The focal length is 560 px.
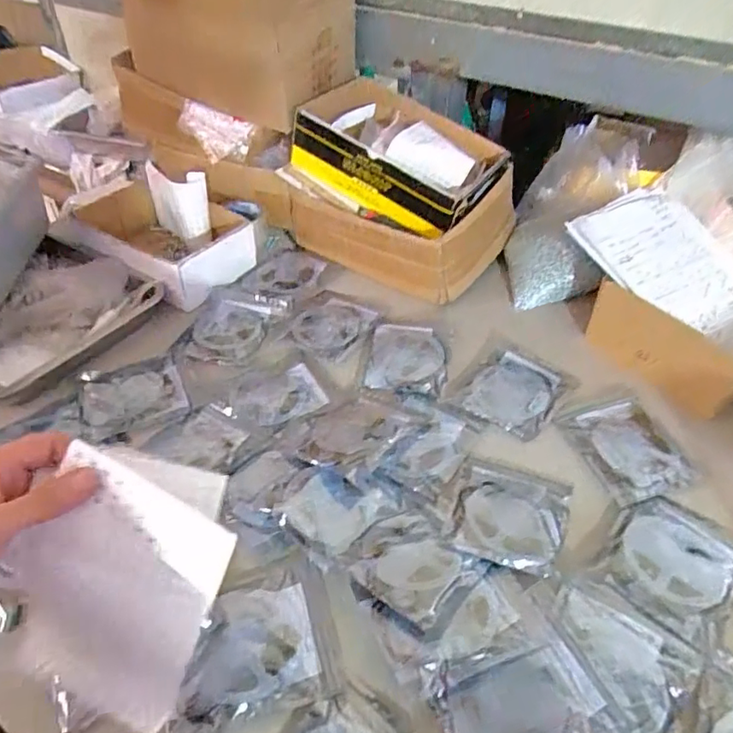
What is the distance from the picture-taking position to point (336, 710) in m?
0.480

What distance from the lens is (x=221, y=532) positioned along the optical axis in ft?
1.222

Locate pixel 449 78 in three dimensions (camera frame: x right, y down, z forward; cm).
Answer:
(14.9, -51.5, 98.3)

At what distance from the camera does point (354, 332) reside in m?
0.830

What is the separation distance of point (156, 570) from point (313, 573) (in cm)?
21.4

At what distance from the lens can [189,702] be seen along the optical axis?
481 mm

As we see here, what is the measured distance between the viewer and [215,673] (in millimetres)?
495

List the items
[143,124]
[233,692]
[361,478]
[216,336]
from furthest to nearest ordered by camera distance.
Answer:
[143,124], [216,336], [361,478], [233,692]

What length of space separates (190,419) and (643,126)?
93.3 cm

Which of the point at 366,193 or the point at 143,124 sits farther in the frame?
the point at 143,124

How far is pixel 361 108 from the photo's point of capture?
0.963 m

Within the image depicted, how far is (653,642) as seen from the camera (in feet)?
1.718

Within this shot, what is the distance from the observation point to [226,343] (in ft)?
2.660

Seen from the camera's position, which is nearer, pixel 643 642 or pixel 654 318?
pixel 643 642

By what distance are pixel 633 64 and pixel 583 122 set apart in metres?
0.174

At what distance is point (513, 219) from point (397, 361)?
39.5 centimetres

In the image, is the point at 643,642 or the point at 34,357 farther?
the point at 34,357

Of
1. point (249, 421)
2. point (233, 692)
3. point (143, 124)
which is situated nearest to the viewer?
point (233, 692)

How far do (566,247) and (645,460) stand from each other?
1.202 feet

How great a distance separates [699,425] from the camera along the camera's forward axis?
0.717 meters

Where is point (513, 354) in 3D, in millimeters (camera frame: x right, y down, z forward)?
(209, -18, 797)

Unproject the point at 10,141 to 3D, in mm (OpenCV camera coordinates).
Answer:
(-830, -526, 1297)

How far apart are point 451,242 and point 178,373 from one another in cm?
43.3
